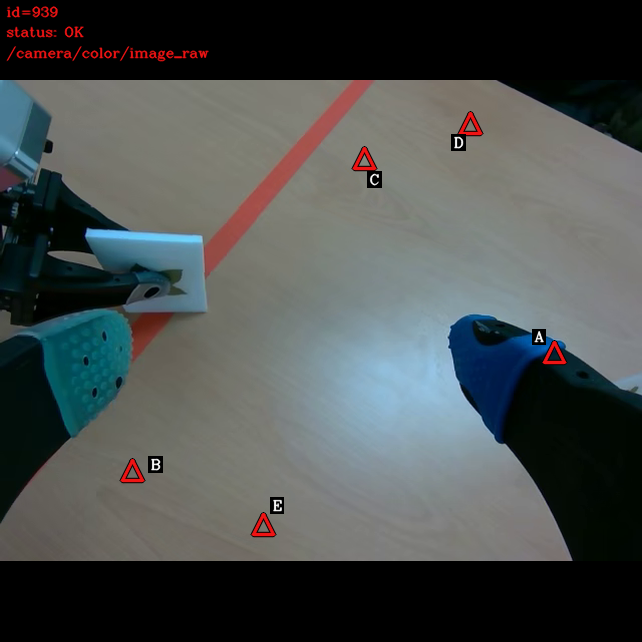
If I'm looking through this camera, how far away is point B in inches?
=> Approximately 10.4 in
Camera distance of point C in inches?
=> Approximately 16.2 in
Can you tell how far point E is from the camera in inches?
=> Approximately 10.4 in
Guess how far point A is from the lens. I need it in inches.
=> Approximately 3.2 in
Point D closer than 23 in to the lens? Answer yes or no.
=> Yes
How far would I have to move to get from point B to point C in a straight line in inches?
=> Approximately 13.9 in
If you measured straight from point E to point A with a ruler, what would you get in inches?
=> Approximately 9.6 in
